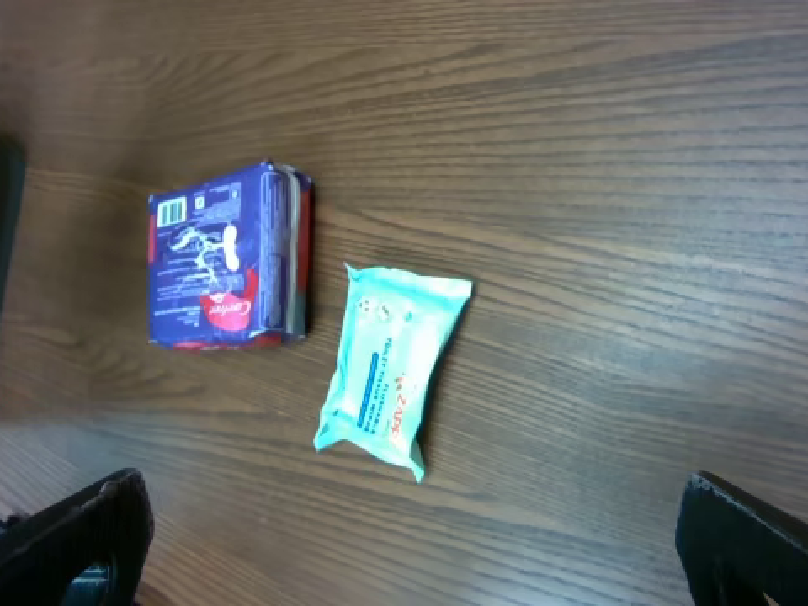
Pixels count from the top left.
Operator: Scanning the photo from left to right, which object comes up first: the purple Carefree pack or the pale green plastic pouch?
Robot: The purple Carefree pack.
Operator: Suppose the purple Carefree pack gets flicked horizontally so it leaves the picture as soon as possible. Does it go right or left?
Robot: Left.
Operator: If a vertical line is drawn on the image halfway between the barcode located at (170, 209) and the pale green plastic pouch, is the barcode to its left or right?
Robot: Left.
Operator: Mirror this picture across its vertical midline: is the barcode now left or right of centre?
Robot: Right.
